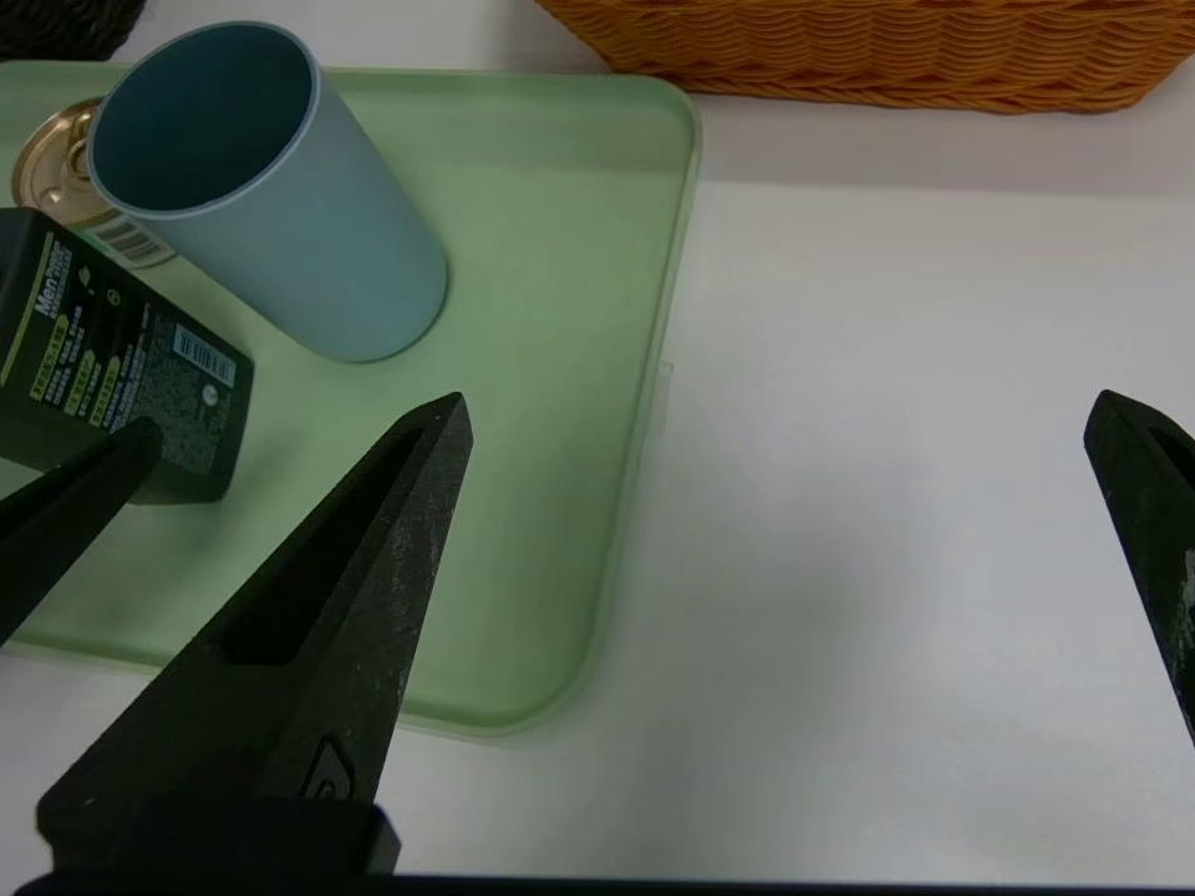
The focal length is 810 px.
Is pulling the bottle at (55, 352) to the right in the photo a way to move it away from the cup?
=> no
Suppose the bottle at (55, 352) is moved to where the cup now sits. Which way does it go in the image, right or left?
=> right
